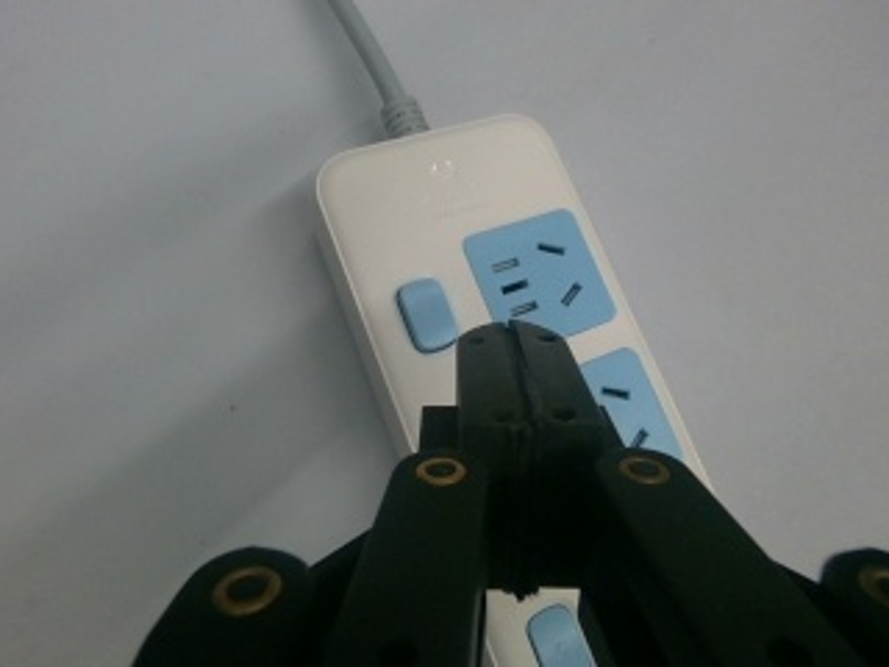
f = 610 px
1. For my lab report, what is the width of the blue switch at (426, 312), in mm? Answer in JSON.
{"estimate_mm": 12}
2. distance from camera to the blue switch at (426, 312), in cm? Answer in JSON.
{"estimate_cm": 15.4}
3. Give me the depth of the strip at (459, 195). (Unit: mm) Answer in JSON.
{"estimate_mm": 165}
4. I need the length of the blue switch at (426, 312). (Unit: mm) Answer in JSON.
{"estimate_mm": 18}
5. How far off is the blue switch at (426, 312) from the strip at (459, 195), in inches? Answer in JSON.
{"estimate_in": 1.4}
